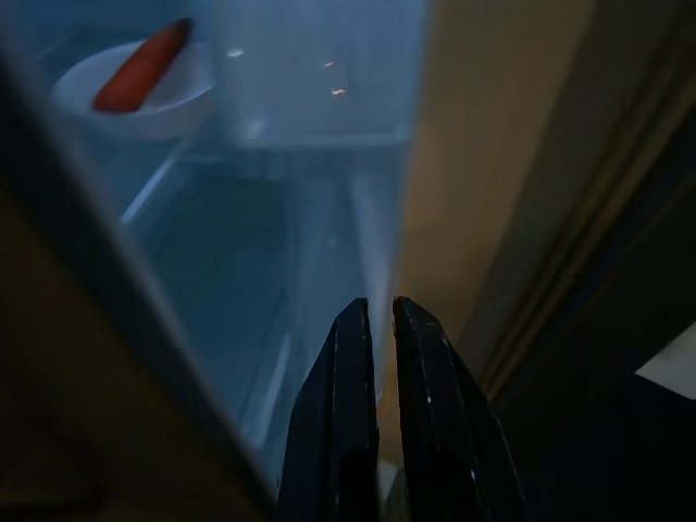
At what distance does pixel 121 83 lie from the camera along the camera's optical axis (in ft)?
1.30

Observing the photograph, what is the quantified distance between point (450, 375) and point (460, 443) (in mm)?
13

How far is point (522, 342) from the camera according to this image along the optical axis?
0.14 m

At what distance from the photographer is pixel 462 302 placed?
0.436 ft

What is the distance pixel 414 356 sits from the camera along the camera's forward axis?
0.08m

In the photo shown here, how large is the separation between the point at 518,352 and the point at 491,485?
83 millimetres

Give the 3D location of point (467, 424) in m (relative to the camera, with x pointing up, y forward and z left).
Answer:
(-0.027, 0.071, -0.019)

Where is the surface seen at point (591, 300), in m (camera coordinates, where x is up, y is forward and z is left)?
(-0.010, 0.111, -0.061)

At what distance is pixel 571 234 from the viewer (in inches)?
4.20

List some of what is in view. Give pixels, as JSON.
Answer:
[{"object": "white bowl", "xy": [163, 122]}]

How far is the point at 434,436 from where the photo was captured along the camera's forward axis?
69 millimetres

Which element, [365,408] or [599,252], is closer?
[365,408]

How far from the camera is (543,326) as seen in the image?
0.416ft

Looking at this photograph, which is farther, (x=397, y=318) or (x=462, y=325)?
(x=462, y=325)

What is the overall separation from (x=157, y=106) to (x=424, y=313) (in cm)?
39.3

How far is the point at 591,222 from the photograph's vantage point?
4.00 inches
